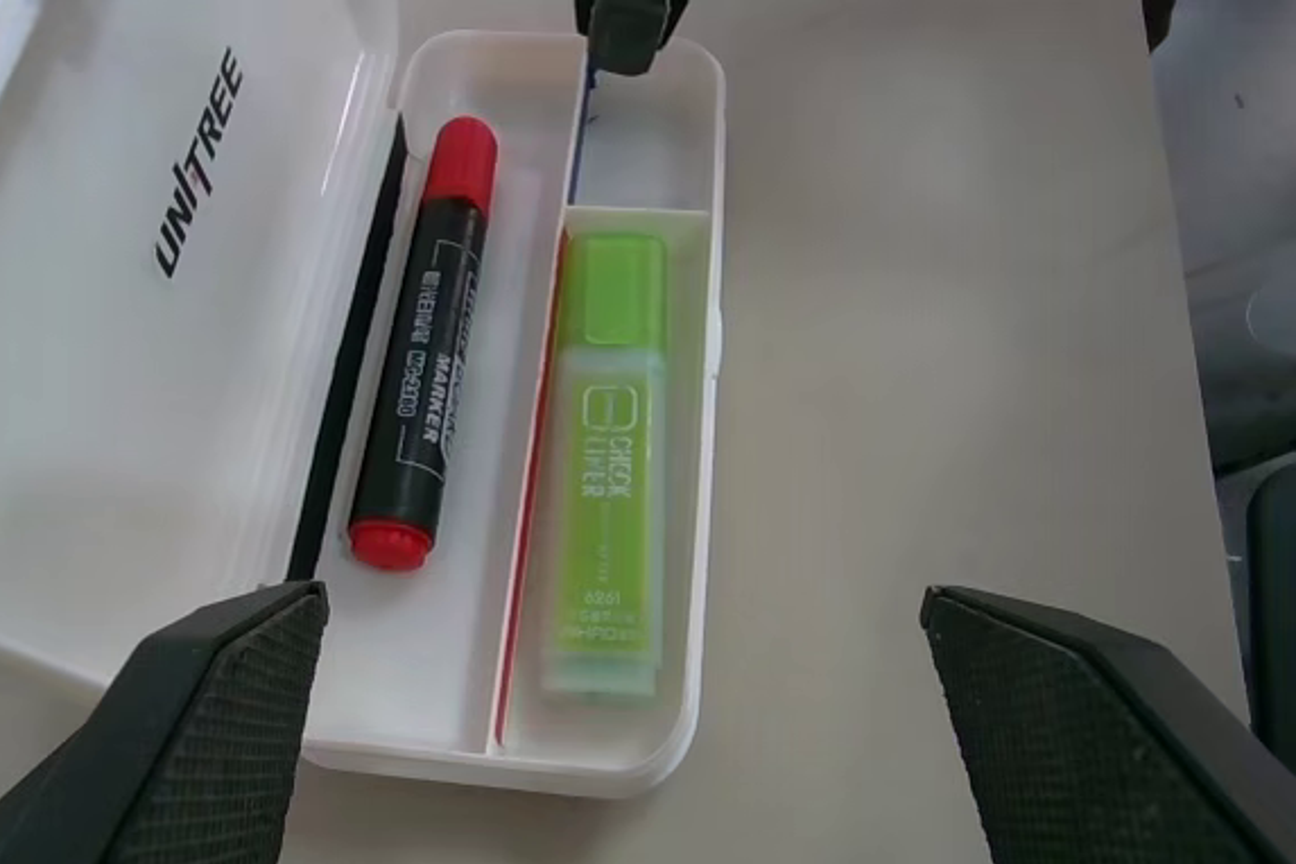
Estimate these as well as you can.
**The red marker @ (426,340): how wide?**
I'd put it at 1.7 centimeters.

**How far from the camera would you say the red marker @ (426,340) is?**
The camera is 20.0 centimeters from the red marker @ (426,340).

